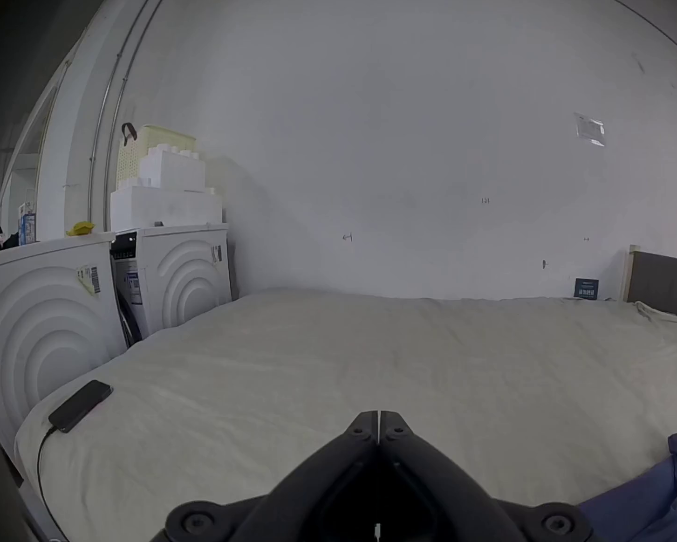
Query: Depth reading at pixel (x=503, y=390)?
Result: Approx. 389 mm
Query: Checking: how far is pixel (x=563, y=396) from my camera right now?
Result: Approx. 328 mm
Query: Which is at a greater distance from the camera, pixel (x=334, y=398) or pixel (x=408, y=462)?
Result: Pixel (x=334, y=398)
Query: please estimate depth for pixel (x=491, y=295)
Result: Approx. 1117 mm
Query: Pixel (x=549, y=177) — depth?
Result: Approx. 973 mm
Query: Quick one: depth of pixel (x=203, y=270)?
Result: Approx. 1083 mm
